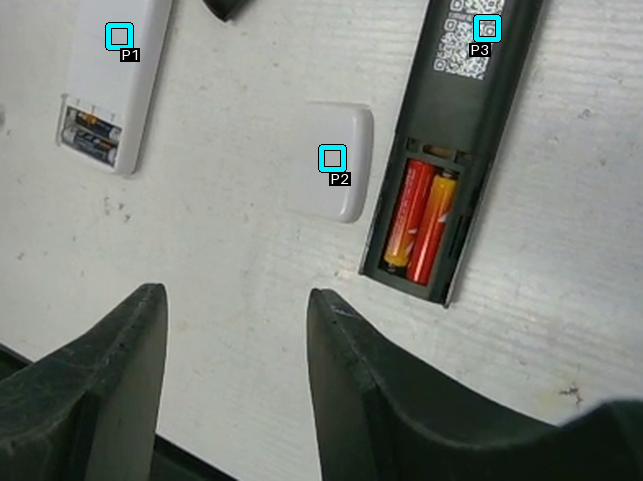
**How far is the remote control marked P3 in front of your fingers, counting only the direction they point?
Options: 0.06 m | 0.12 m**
0.12 m

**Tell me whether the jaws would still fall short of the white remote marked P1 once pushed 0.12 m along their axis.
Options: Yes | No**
Yes

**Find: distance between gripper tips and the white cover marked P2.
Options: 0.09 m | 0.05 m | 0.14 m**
0.14 m

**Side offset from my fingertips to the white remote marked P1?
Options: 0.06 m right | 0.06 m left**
0.06 m left

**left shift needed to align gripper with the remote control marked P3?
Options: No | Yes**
No

